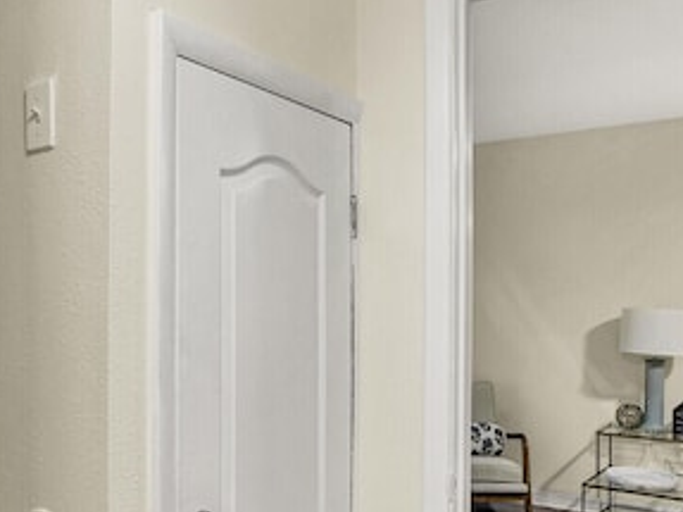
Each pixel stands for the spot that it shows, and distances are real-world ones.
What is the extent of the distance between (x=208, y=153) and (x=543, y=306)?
450 cm

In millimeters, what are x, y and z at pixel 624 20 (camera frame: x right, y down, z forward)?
(1098, -922, 3412)

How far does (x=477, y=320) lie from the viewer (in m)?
5.87

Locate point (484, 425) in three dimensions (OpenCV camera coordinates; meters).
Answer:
(0.89, 1.08, 5.14)

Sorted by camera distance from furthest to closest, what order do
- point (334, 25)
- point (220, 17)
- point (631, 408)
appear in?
point (631, 408) → point (334, 25) → point (220, 17)

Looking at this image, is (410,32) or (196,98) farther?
(410,32)

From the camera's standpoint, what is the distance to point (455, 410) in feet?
6.33

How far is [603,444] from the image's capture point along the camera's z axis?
5.42m

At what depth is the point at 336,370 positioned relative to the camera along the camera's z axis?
6.31 ft

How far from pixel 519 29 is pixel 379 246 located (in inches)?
73.4

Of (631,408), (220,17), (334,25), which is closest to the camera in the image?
(220,17)

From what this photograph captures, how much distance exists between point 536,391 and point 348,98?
4.09 metres

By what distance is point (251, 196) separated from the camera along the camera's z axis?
5.38ft

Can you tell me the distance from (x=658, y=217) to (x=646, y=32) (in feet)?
6.72

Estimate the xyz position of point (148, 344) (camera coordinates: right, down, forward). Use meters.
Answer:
(-0.34, 0.16, 1.37)

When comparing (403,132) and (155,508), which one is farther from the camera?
(403,132)

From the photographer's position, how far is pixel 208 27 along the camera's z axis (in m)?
1.56

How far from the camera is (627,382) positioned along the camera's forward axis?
17.6ft

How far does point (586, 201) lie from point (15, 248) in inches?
186

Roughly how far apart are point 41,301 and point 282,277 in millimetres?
534

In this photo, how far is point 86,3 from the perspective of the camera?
137 cm

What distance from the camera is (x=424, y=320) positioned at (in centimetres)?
194

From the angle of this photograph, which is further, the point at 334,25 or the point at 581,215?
the point at 581,215
